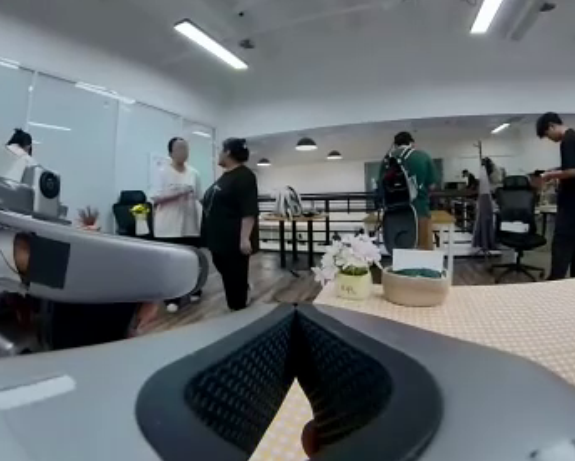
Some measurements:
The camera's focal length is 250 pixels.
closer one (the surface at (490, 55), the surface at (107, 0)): surface at (107, 0)
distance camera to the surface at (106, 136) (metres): 2.5
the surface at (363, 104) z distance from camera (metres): 3.5
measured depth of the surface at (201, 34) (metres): 2.1
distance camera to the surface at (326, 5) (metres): 2.6
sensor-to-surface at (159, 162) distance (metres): 3.3
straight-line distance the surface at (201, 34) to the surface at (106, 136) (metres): 1.7
